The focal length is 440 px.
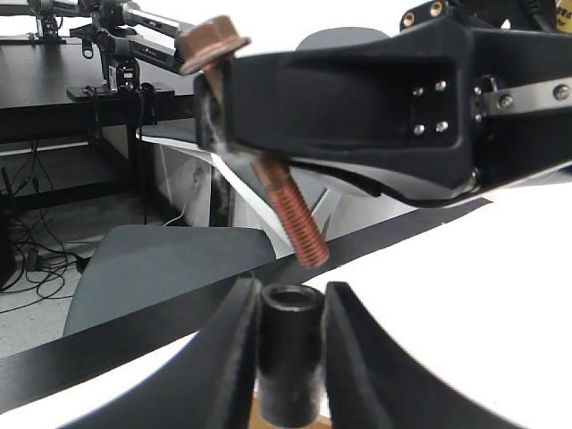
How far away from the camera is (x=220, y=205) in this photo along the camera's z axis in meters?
1.462

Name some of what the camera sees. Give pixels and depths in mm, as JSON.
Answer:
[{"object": "sleeve", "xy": [291, 357], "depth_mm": 104}]

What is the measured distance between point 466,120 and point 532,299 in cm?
47.2

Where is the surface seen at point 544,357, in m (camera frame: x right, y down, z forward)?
(0.250, 0.157, 0.431)

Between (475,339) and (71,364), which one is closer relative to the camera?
(71,364)

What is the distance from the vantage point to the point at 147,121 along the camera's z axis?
1.108 m

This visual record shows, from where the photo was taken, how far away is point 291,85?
0.371 feet

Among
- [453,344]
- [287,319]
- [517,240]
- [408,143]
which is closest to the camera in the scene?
[287,319]

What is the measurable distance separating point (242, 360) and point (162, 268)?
875 mm

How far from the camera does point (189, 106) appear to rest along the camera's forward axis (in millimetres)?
1188

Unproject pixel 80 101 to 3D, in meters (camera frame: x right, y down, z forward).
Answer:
(-0.474, -0.217, 1.025)

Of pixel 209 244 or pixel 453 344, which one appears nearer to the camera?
pixel 453 344

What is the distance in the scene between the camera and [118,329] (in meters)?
0.413

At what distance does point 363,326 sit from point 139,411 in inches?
1.87

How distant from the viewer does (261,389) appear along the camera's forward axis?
10.8cm

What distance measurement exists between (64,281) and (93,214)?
0.369 meters

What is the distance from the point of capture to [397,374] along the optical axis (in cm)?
7.5

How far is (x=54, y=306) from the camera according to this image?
1.330 metres
